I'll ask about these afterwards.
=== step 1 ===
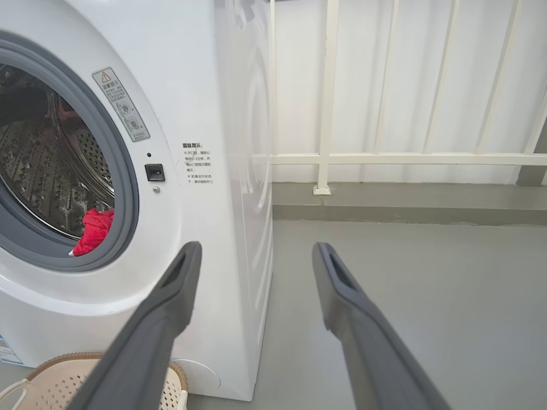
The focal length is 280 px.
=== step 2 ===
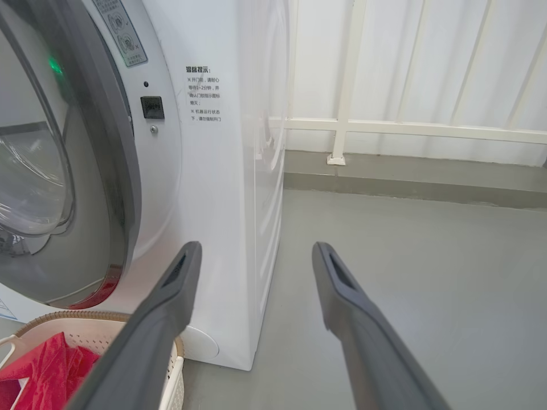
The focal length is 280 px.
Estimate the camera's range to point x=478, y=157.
131.9 cm
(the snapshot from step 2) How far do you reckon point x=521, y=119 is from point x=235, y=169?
140.9 cm
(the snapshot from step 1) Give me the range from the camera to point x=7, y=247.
42.0 cm
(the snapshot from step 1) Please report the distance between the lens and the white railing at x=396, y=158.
124.5 cm
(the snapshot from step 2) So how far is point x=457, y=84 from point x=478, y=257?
70.1 cm
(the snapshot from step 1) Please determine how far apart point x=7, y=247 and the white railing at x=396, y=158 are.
129.4 cm
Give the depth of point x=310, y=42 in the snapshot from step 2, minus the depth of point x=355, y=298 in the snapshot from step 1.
106.1 cm
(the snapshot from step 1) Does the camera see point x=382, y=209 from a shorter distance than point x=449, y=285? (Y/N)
N
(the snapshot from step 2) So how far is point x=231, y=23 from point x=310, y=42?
104.2 cm
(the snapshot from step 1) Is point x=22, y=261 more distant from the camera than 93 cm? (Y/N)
N
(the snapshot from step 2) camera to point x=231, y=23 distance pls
23.3 cm
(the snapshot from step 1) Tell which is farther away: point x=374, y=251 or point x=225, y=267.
point x=374, y=251
